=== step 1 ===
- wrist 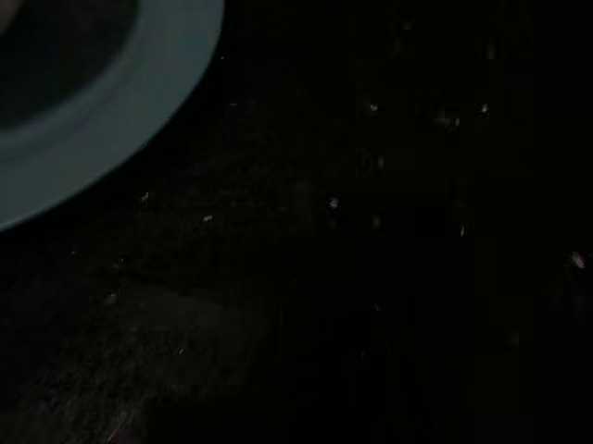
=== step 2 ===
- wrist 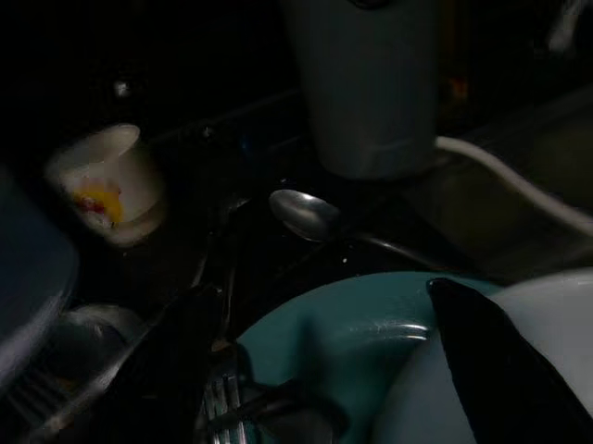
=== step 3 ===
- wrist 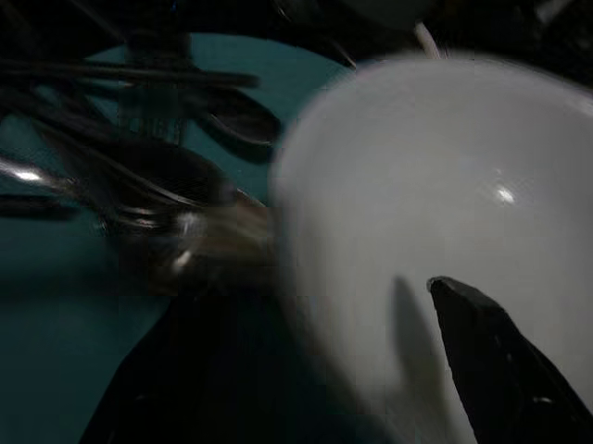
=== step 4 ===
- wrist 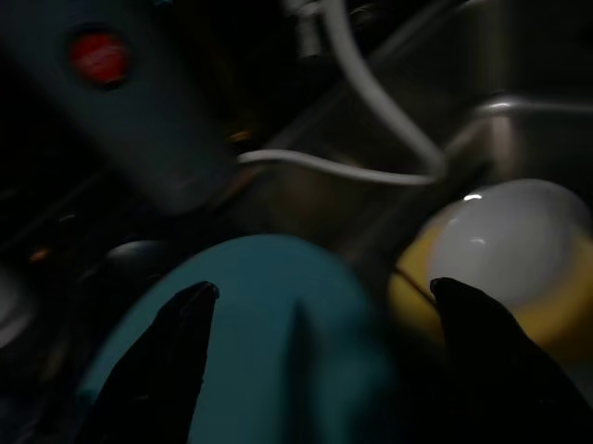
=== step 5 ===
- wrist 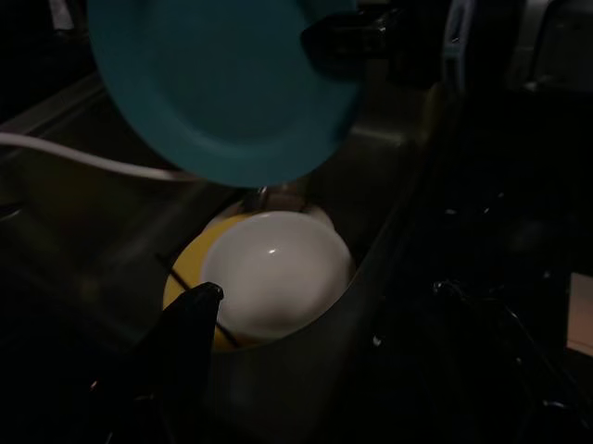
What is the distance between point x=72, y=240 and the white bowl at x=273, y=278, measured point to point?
21.3 cm
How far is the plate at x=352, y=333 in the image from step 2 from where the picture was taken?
21.6 cm
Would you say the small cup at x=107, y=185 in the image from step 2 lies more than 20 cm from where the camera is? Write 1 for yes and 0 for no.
1
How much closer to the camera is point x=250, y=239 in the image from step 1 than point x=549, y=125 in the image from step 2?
23.7 cm
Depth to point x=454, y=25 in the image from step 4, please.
49.5 cm
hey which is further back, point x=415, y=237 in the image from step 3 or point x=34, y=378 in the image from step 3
point x=415, y=237 in the image from step 3
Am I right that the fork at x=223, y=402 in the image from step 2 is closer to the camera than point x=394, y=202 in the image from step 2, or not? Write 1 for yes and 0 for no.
1
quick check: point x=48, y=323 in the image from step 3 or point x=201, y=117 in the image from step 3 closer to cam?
point x=48, y=323 in the image from step 3
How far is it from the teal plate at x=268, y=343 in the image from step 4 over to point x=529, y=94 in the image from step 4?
57.4 cm
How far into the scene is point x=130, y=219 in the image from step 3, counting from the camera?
10.4 cm
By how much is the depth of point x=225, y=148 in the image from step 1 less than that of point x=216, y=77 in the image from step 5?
13.3 cm
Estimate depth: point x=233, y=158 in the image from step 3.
15.0 cm
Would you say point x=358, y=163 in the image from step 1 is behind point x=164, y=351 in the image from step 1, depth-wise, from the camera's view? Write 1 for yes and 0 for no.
1
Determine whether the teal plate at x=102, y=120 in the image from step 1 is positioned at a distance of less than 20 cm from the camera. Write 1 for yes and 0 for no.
1
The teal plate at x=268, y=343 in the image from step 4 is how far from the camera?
17.5 cm
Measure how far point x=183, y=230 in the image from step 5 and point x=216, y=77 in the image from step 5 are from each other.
25.0 cm
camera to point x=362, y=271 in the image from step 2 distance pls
25.6 cm
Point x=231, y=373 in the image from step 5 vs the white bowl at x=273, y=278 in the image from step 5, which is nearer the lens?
point x=231, y=373 in the image from step 5
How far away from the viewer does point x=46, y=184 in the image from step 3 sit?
11.2 cm
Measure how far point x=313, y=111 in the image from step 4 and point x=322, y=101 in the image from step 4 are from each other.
1.9 cm
